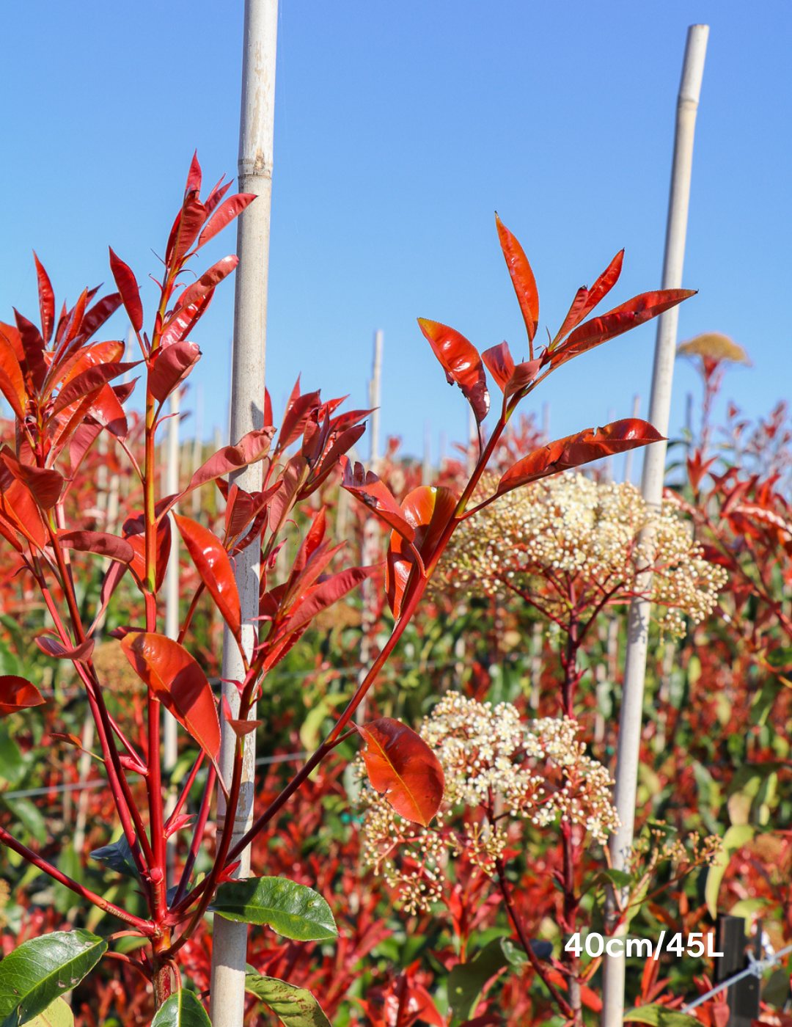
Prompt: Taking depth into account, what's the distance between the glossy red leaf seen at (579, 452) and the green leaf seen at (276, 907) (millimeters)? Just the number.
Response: 222

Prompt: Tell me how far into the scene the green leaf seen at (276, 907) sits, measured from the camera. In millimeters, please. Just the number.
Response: 471

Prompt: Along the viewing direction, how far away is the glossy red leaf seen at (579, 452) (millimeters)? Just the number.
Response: 442

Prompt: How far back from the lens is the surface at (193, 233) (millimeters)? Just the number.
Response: 450

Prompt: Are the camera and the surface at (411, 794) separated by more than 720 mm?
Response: Nope.

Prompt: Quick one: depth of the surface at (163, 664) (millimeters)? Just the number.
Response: 429

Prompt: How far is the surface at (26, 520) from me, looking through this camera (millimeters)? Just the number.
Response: 450

